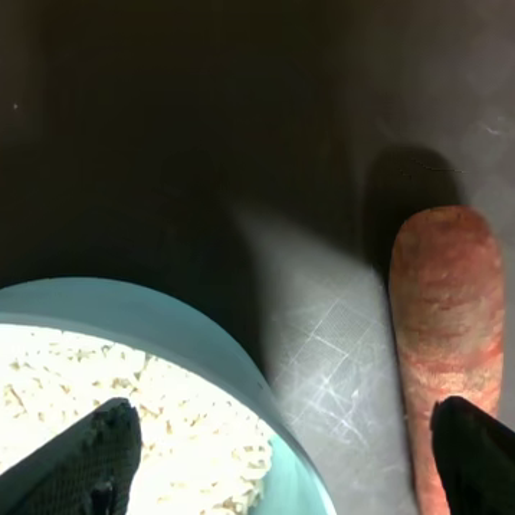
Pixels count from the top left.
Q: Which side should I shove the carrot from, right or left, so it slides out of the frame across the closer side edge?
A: Left
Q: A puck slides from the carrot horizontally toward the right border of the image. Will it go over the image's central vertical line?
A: No
